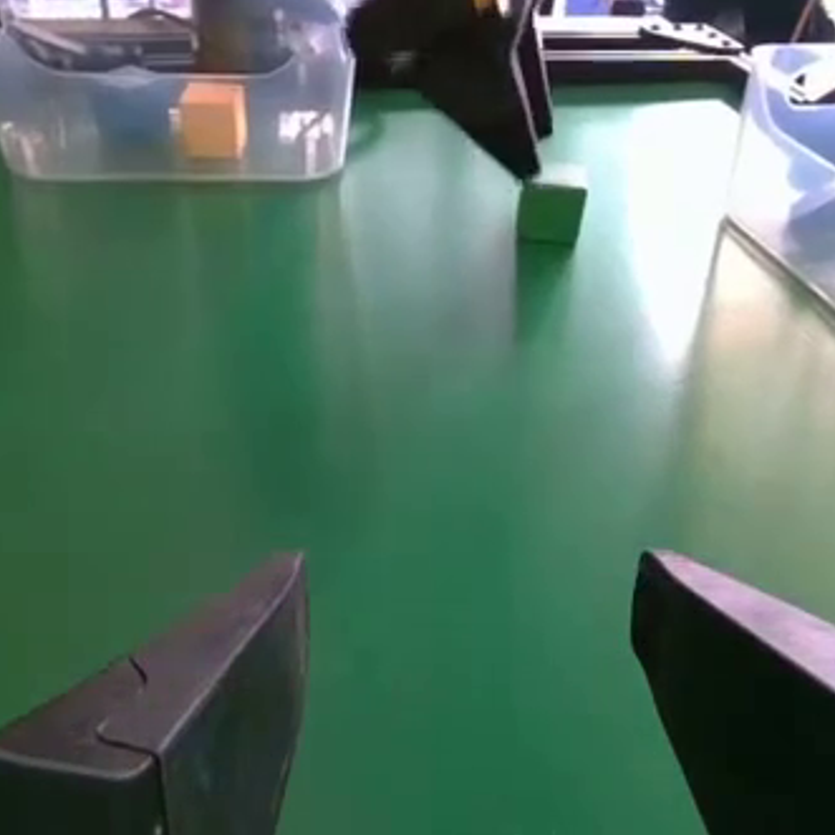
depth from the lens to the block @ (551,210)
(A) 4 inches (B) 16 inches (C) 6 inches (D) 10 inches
(B) 16 inches
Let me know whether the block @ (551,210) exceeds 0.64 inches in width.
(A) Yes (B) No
(A) Yes
